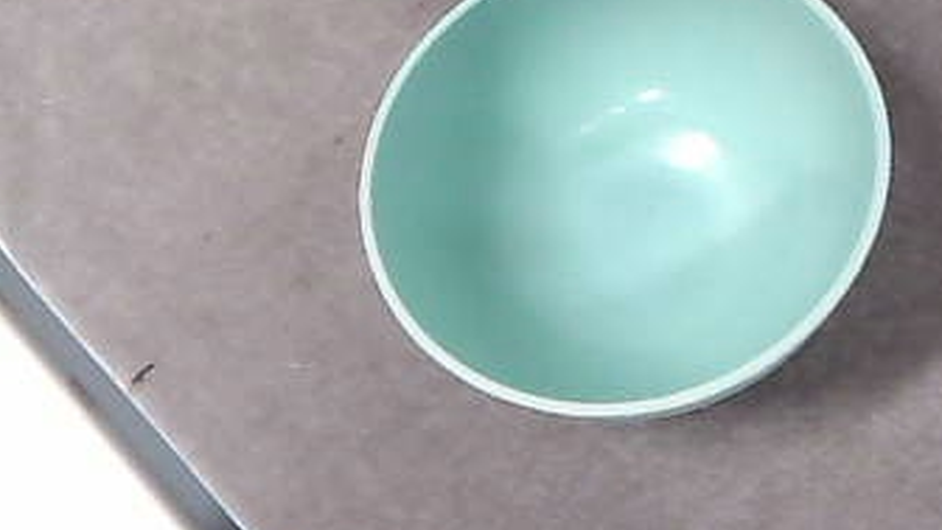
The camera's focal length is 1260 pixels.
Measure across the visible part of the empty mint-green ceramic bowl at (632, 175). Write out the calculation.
Physical size ≈ 12.4 cm
Edges: (360, 178), (890, 178)
Size in the image = 890 - 360 = 530 px
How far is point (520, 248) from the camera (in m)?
0.343
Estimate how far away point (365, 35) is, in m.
0.392
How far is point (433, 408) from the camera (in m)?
0.344
